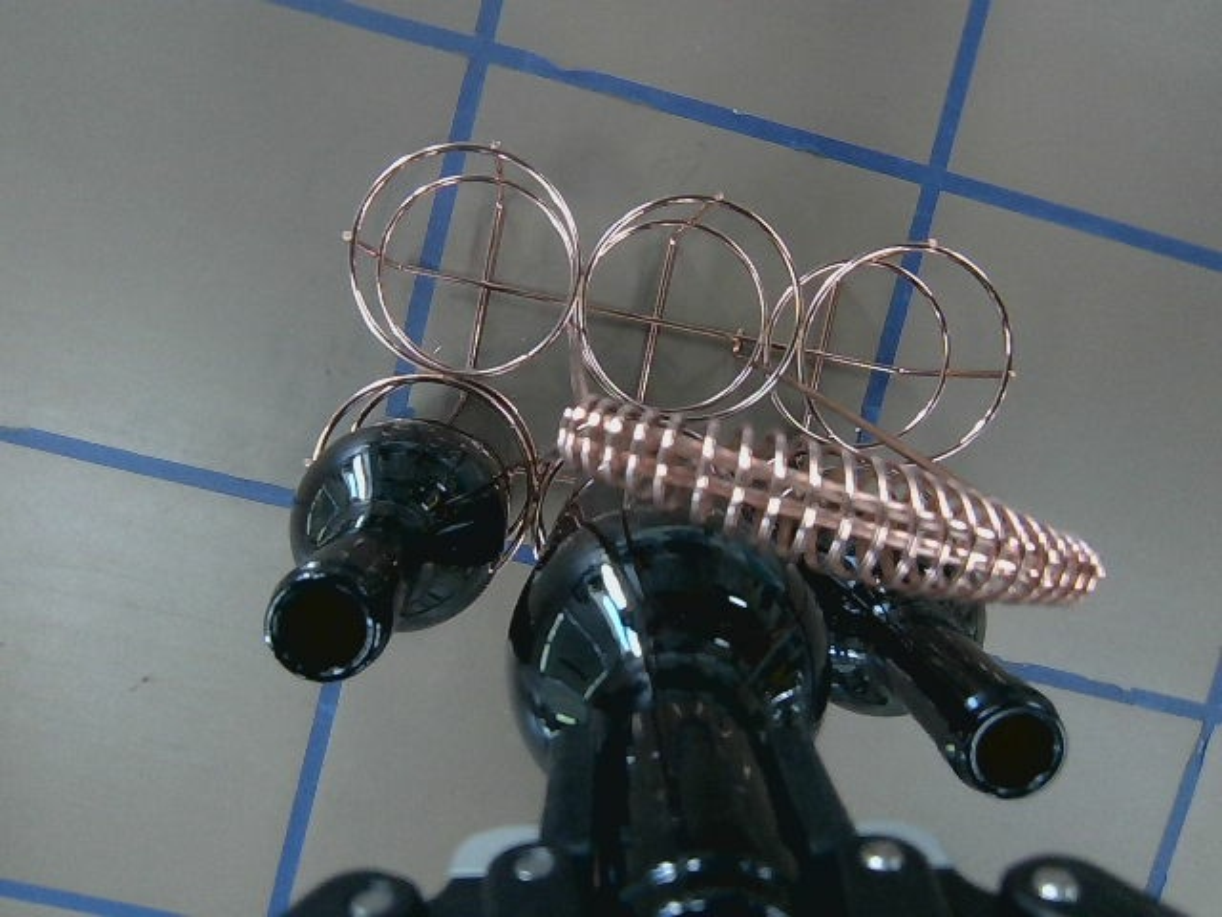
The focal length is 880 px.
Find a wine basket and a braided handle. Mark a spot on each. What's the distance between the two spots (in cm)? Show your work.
Wine basket: pixel (653, 339), depth ~ 44.7 cm
Braided handle: pixel (841, 505), depth ~ 13.6 cm
Difference across the image ~ 6.8 cm
Depth difference = 44.7 - 13.6 = 31.1 cm
Straight-line distance = sqrt(difference across the image**2 + depth difference**2) = sqrt(6.8**2 + 31.1**2) = 31.8 cm
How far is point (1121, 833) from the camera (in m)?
0.498
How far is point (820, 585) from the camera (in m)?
0.308
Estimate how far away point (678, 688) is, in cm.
16.2
